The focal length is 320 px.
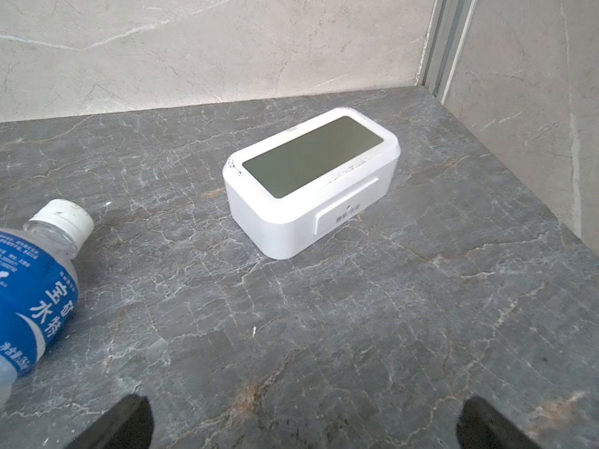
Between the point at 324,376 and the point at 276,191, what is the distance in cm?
11.2

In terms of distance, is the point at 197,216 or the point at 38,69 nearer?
the point at 197,216

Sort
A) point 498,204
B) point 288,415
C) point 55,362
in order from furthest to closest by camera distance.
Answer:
point 498,204
point 55,362
point 288,415

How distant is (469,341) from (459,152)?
0.666 feet

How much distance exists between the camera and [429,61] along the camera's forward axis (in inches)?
17.60

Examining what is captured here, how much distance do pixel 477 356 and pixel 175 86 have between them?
42.2 centimetres

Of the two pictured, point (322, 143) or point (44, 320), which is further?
point (322, 143)

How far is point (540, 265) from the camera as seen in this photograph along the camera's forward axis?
23.2cm

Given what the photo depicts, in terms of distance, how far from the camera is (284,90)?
446mm

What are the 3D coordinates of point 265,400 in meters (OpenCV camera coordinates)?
(-0.018, 0.090, 0.174)

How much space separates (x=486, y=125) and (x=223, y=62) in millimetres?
340

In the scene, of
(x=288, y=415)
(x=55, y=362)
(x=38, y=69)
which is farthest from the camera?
(x=38, y=69)

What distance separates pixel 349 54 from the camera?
0.435m

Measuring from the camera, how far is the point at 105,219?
0.267m

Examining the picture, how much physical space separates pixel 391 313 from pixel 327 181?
0.093 meters

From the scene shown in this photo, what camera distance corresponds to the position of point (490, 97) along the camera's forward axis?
388mm

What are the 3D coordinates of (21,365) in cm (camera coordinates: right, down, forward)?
(-14.1, 6.7, 16.6)

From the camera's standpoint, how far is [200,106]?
397 millimetres

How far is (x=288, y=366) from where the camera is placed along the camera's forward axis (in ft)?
0.609

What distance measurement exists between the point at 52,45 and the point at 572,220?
0.574 m

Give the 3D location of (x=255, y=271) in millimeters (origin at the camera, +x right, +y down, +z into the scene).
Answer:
(-31, 32, 231)

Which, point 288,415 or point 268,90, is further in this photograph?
point 268,90

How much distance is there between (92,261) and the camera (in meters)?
0.238
